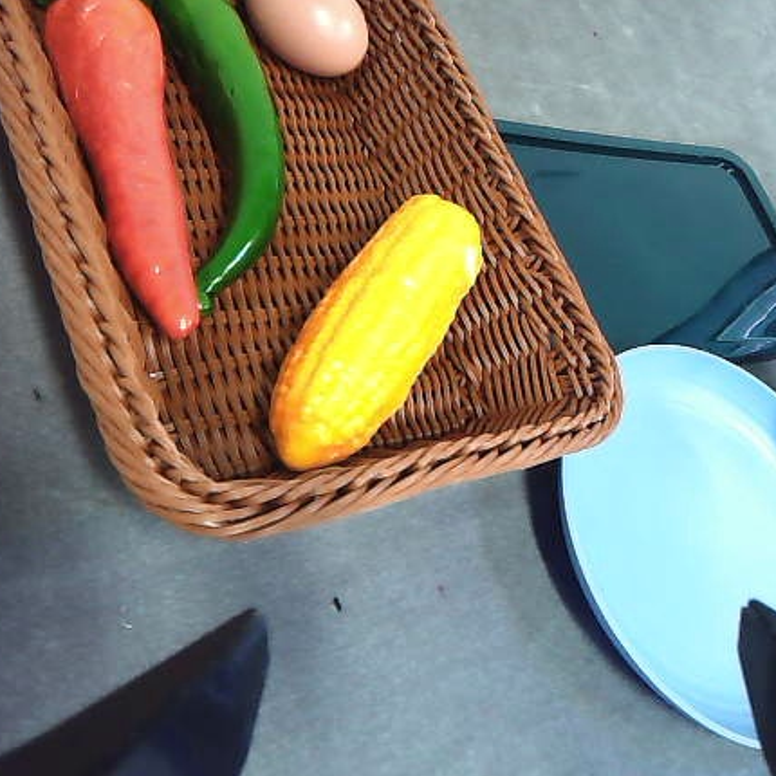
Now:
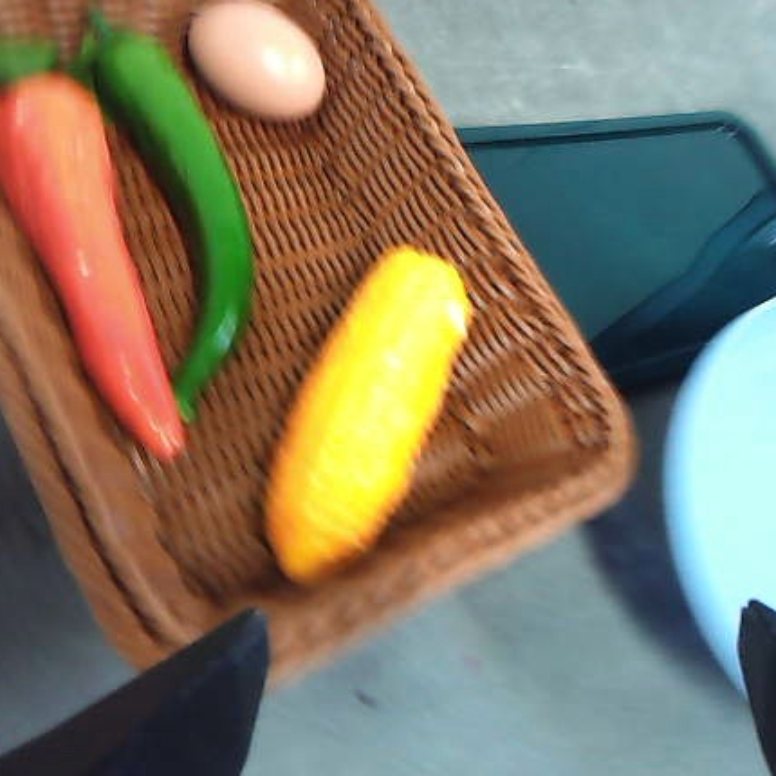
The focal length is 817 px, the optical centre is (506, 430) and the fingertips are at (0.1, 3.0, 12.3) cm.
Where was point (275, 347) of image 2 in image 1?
[292, 269]
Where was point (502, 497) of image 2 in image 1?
[496, 429]
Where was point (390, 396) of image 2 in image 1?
[404, 311]
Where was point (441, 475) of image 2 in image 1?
[437, 414]
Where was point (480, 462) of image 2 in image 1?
[475, 409]
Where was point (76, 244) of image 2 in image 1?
[123, 133]
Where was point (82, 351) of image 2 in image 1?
[114, 233]
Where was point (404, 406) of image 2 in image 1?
[416, 324]
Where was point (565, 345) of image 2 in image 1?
[570, 302]
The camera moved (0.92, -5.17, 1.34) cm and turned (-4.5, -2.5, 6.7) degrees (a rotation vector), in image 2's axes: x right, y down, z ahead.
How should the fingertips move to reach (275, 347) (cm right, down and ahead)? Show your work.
Same point in image 1: (292, 269)
Lens distortion: small
With the camera's turn undone = (292, 269) rotated by (4.5, 2.5, -6.7) degrees = (305, 228)
Shift in y = 228 − 347 = -119 px
Pixels from centre = 228 − 430 = -202 px
Depth = (focal length × move down − pixels from centre × move ahead) / shift = (817 × (-5.17) − (-202) × 1.34) / (-119) = (-4223.89 − (-270.68)) / (-119) = -3953.21 / (-119) = 33.2 cm
Right of the camera = (x − centre x) × depth / focal length = (275 − 506) × 33.2 / 817 = -9.4 cm
Down from the camera = (y − centre y) × depth / focal length = (347 − 430) × 33.2 / 817 = -3.4 cm
Offset = (right, down, depth) − fingertips = (-9.4, -3.4, 33.2) − (0.1, 3.0, 12.3) = (-9.5, -6.4, 20.9) cm
Between the fingers? no
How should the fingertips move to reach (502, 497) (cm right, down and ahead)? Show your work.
Same point in image 1: (496, 429)
Lens distortion: small
With the camera's turn undone = (496, 429) rotated by (4.5, 2.5, -6.7) degrees = (528, 364)
Shift in y = 364 − 497 = -133 px
Pixels from centre = 364 − 430 = -66 px
Depth = (focal length × move down − pixels from centre × move ahead) / shift = (817 × (-5.17) − (-66) × 1.34) / (-133) = (-4223.89 − (-88.44)) / (-133) = -4135.45 / (-133) = 31.1 cm
Right of the camera = (x − centre x) × depth / focal length = (502 − 506) × 31.1 / 817 = -0.2 cm
Down from the camera = (y − centre y) × depth / focal length = (497 − 430) × 31.1 / 817 = 2.6 cm
Offset = (right, down, depth) − fingertips = (-0.2, 2.6, 31.1) − (0.1, 3.0, 12.3) = (-0.3, -0.4, 18.8) cm
Between the fingers? no
